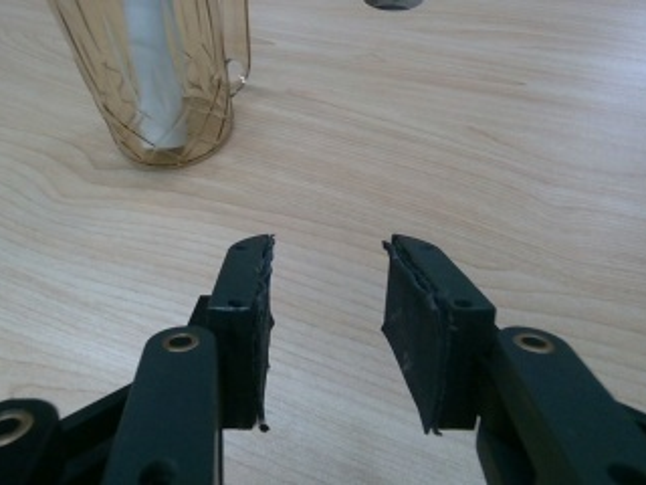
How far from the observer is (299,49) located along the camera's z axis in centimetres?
31.9

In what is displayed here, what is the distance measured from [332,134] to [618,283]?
0.158 meters

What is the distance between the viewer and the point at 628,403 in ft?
0.539

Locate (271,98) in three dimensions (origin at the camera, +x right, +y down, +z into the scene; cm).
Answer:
(-3.4, -9.3, 28.2)

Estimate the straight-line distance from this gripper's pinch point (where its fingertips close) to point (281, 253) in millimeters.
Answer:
94

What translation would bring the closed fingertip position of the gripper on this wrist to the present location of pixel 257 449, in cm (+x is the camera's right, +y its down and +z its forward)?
(-2.4, 6.6, 4.0)

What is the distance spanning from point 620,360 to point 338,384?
0.108 m

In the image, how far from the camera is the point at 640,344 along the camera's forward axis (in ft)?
0.586

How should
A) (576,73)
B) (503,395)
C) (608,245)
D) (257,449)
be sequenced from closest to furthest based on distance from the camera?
(503,395) → (257,449) → (608,245) → (576,73)

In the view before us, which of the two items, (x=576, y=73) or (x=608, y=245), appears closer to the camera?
(x=608, y=245)

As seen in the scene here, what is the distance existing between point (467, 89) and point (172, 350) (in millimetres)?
272

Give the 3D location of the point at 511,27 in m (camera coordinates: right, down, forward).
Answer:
(0.140, -0.160, 0.335)

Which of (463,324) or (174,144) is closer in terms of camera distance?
(463,324)

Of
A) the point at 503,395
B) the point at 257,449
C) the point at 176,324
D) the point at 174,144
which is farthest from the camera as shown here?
the point at 174,144

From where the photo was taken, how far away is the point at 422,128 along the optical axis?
0.859ft

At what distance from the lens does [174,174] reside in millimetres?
238

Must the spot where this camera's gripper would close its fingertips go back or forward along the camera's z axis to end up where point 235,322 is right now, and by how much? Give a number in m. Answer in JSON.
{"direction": "back", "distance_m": 0.040}

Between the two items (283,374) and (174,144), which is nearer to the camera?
(283,374)

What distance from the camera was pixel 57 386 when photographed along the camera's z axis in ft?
0.540

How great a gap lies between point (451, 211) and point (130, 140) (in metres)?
0.171

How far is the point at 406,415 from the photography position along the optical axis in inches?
6.32

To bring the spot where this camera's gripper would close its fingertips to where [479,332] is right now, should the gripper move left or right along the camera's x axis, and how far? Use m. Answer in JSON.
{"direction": "right", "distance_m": 0.025}

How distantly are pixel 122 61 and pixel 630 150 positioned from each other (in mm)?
267

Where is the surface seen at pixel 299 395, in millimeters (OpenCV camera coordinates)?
(-9, 57, 164)

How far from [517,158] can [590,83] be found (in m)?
0.094

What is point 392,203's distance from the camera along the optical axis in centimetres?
22.5

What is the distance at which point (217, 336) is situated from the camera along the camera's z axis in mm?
74
